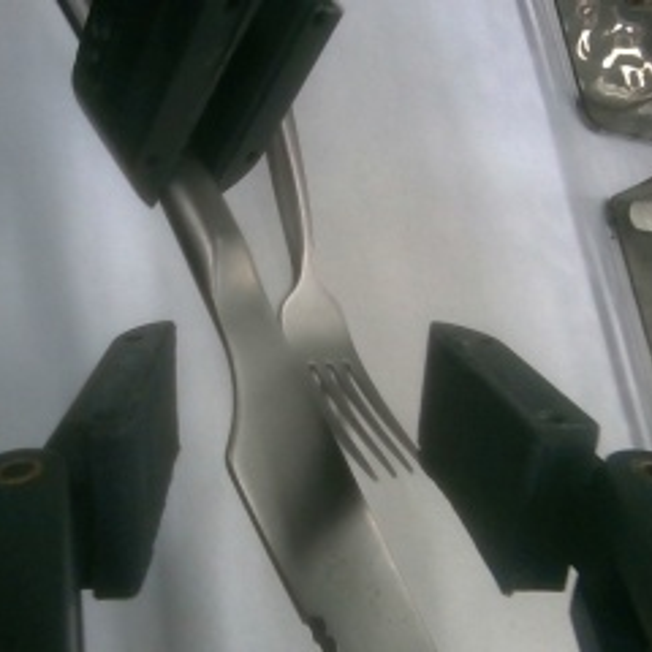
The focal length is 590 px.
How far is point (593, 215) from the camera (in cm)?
25.7
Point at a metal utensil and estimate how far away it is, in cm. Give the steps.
Pixel: (292, 476)
Opposite edges: (233, 440), (314, 402)
Size in the image = √((314 − 233)² + (440 − 402)²) = 89 px
True size ≈ 1.5 cm
Distance = focal length × true size ÷ size in the image = 590 × 1.5 ÷ 89 = 9.9 cm
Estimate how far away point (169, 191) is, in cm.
10.9
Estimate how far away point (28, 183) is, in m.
0.152
